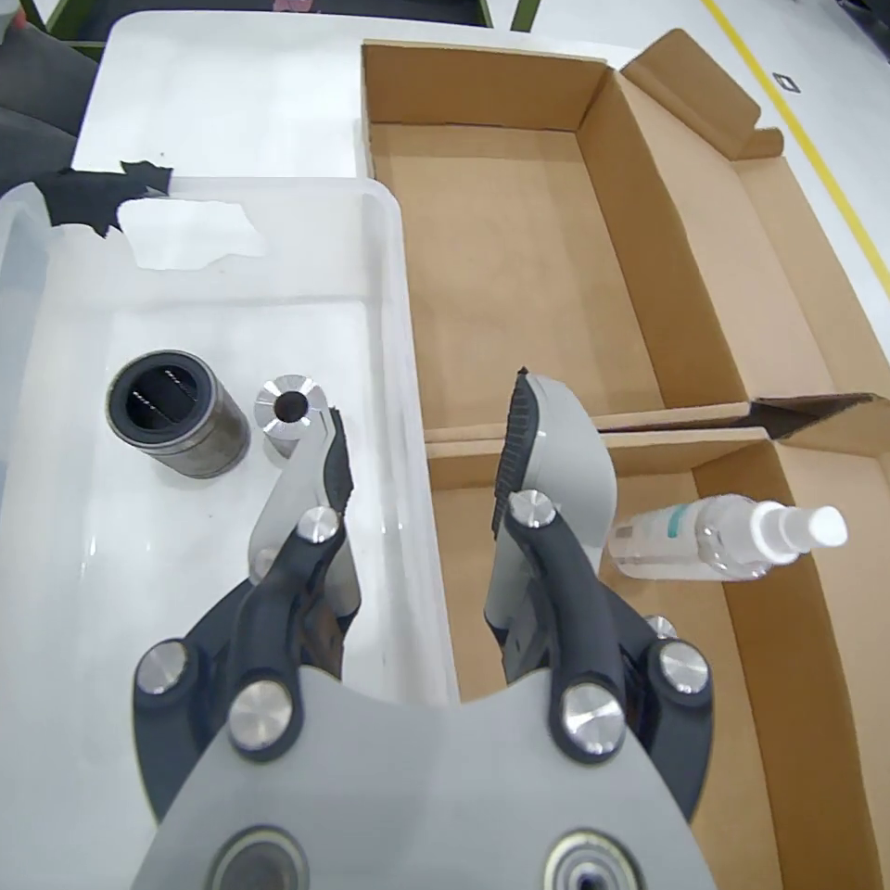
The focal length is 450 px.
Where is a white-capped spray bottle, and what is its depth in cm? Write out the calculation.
Location: (731, 536)
Edges: (725, 495), (728, 579)
Size in the image = √((728 − 725)² + (579 − 495)²) = 84 px
Actual size ≈ 3.9 cm
Distance = focal length × actual size / size in the image = 450 × 3.9 / 84 = 20.9 cm
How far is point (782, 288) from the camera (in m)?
0.41
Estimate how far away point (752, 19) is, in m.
1.95
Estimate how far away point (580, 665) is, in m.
0.06
